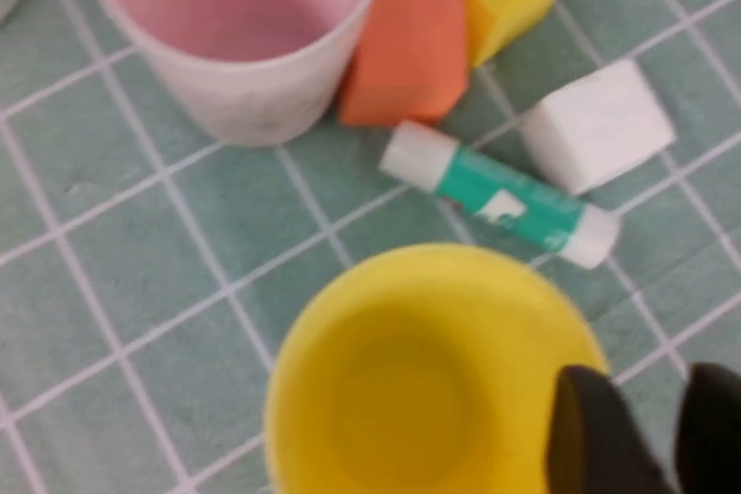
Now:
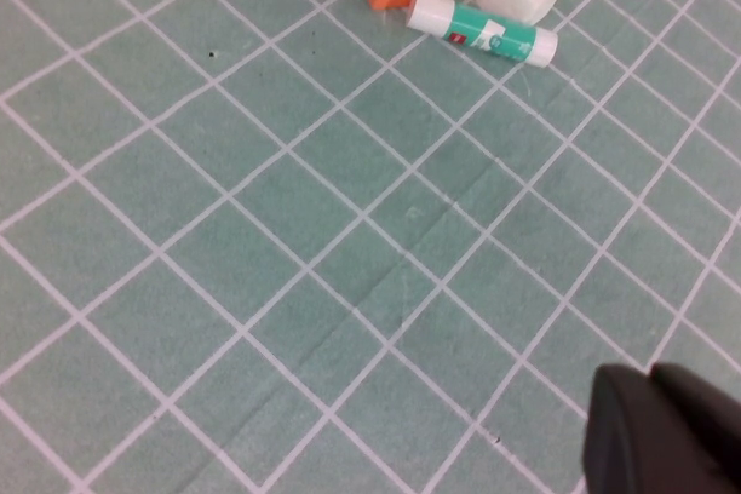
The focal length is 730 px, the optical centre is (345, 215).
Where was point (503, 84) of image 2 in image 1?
hidden
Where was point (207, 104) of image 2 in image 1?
[34, 268]
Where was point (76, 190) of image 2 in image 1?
out of view
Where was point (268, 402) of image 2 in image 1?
out of view
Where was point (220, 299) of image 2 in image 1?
out of view
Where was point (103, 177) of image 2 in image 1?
out of view
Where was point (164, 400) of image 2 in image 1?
out of view
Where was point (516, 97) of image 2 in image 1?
hidden
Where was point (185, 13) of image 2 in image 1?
[56, 118]
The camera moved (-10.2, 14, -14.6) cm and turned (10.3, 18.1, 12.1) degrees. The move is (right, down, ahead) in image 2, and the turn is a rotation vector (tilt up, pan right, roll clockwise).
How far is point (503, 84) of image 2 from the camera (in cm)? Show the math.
In image 1: hidden, so can't triangulate
Depth by eye ≈ 40.5 cm
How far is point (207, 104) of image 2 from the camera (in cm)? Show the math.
In image 1: (34, 268)
Lens distortion: small
Corrected for the turn = (34, 268) rotated by (-10.3, -18.1, -12.1) degrees = (-274, 543)
Shift in x = -274 − 207 = -481 px
Pixels from centre = -274 − 345 = -619 px
Depth = (focal length × move right − pixels from centre × move ahead) ÷ shift = (730 × (-10.2) − (-619) × (-14.6)) ÷ (-481) = (-7446 − 9037.4) ÷ (-481) = -16483.4 ÷ (-481) = 34.3 cm
